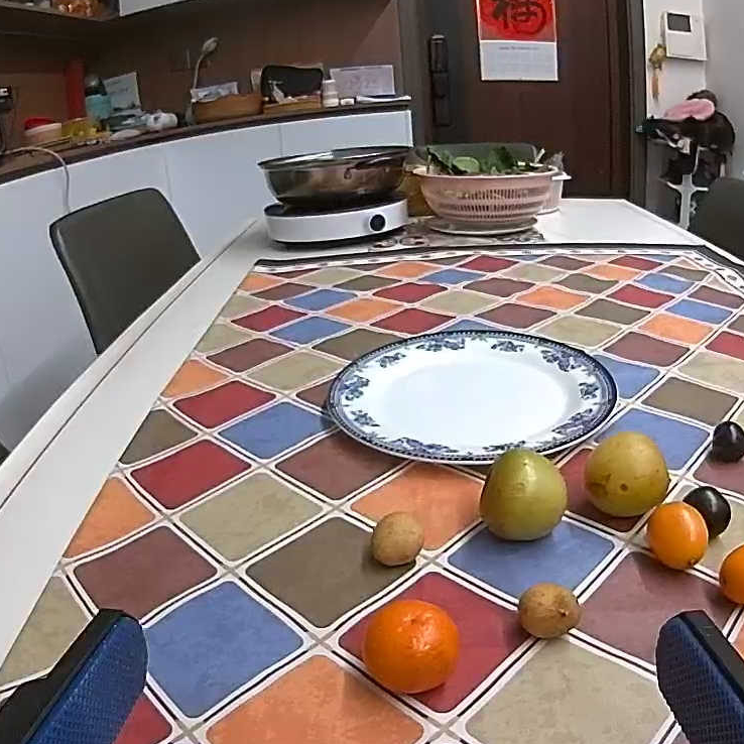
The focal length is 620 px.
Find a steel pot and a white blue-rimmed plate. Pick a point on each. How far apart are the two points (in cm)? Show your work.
Steel pot: pixel (333, 179), depth ≈ 91.8 cm
White blue-rimmed plate: pixel (450, 397), depth ≈ 47.3 cm
Difference across the image ≈ 40.6 cm
Depth difference = 91.8 - 47.3 = 44.5 cm
Total distance = sqrt(difference across the image^2 + depth difference^2) = sqrt(40.6^2 + 44.5^2) = 60.2 cm
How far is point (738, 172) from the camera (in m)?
1.937
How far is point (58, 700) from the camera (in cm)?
7.4
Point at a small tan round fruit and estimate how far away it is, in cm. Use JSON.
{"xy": [550, 611], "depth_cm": 25.8}
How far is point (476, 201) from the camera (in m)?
0.919
